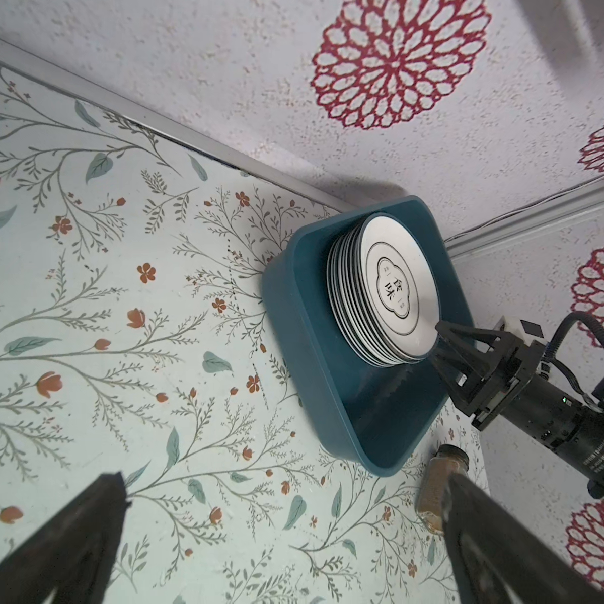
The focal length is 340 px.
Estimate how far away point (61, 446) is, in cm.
23.3
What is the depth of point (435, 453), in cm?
51.3
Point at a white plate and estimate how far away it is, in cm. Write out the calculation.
Pixel: (396, 273)
Edges: (376, 215), (423, 356)
Size in pixels = √((423 - 376)² + (356 - 215)²) = 149 px
True size ≈ 18.5 cm
Depth = focal length × true size / size in pixels = 340 × 18.5 / 149 = 42.2 cm
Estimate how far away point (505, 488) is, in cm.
63.4
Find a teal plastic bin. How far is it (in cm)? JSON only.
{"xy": [372, 407], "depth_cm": 43.5}
